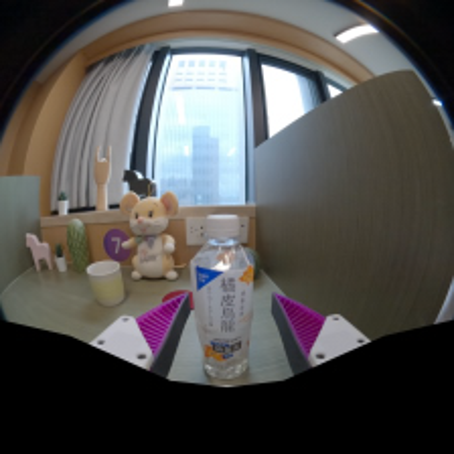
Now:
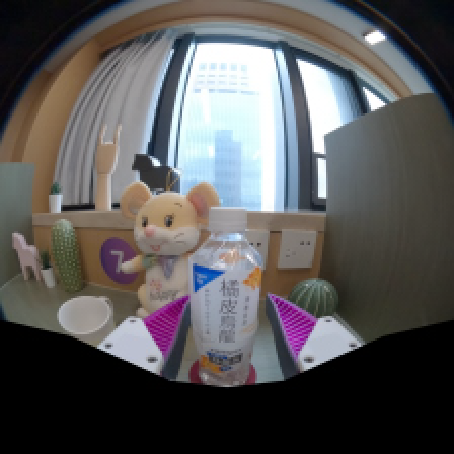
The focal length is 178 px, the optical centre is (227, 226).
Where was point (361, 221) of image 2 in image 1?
[270, 208]
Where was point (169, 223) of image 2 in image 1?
[150, 215]
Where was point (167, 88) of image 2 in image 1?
[144, 103]
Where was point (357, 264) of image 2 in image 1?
[271, 236]
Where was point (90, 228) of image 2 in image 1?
[95, 223]
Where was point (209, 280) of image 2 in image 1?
moved
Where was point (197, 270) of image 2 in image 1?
moved
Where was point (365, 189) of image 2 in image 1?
[271, 187]
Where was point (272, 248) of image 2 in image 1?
hidden
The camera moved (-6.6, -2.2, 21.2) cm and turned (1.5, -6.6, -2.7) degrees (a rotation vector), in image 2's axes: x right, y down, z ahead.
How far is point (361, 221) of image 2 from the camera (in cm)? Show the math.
Same point in image 1: (270, 208)
Lens distortion: too large to triangulate
Depth by eye ≈ 24.8 cm
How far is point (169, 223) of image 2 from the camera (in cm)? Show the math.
Same point in image 1: (150, 215)
Lens distortion: too large to triangulate
Depth by eye ≈ 26.8 cm
